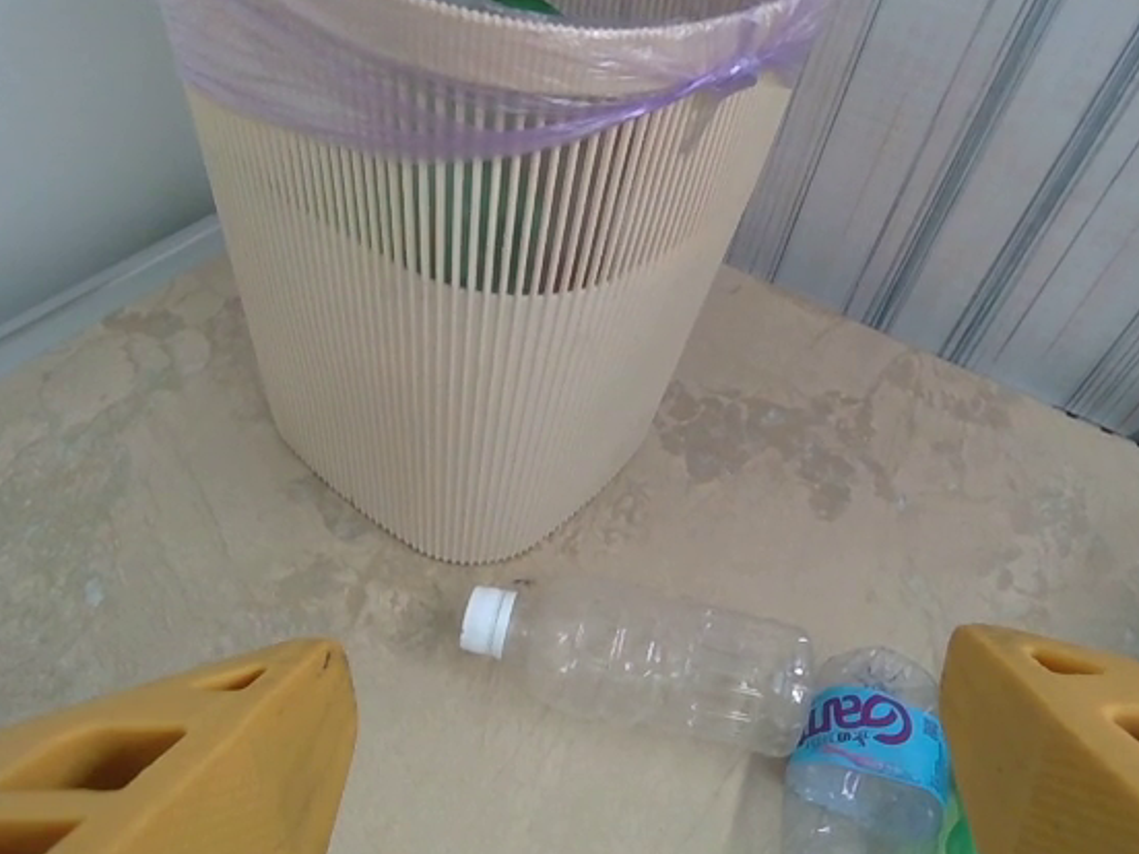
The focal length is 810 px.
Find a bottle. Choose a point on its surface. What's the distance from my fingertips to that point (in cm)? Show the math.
Where the fingertips would meet: pixel (640, 665), depth: about 9.4 cm
Bottle: pixel (607, 650), depth: about 36.8 cm
Ahead = object depth - fingertip depth = 36.8 - 9.4 = 27.4 cm
Right of the fingertips: about -1.3 cm
Down from the fingertips: about 9.3 cm
Distance = sqrt(ahead^2 + right^2 + down^2) = sqrt(27.4^2 + (-1.3)^2 + 9.3^2) = 29.0 cm
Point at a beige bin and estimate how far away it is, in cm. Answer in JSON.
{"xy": [469, 324], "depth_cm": 30.2}
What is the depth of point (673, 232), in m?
0.30
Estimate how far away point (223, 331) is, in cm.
52.6
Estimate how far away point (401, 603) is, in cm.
41.3
